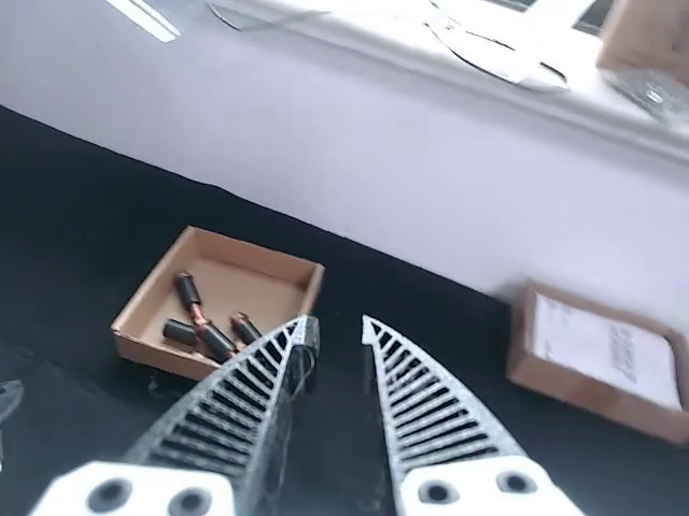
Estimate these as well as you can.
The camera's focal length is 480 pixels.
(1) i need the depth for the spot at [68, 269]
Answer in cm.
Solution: Approximately 50.9 centimetres
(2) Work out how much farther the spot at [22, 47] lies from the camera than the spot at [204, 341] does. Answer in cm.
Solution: Approximately 15.7 centimetres
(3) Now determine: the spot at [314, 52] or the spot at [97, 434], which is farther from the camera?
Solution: The spot at [314, 52]
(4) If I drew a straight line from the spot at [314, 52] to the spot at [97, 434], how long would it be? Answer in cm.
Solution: Approximately 41.1 centimetres
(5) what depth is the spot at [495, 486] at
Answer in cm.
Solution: Approximately 7.5 centimetres
